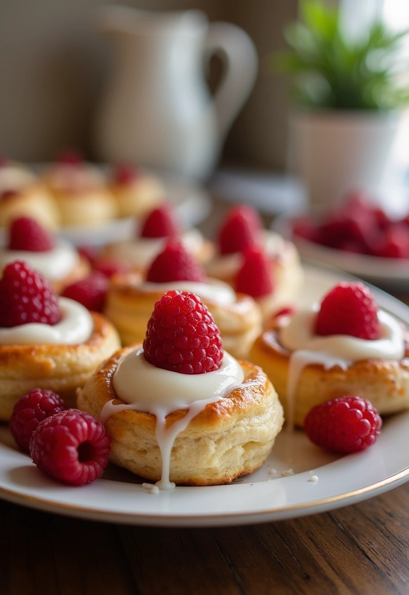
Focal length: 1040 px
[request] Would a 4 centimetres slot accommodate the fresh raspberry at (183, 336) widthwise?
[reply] Yep.
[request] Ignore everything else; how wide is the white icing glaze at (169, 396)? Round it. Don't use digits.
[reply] Four centimetres.
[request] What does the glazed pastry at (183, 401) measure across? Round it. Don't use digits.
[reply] Five centimetres.
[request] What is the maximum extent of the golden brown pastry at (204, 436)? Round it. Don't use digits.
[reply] Six centimetres.
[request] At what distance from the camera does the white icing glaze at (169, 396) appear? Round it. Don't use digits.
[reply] Thirty centimetres.
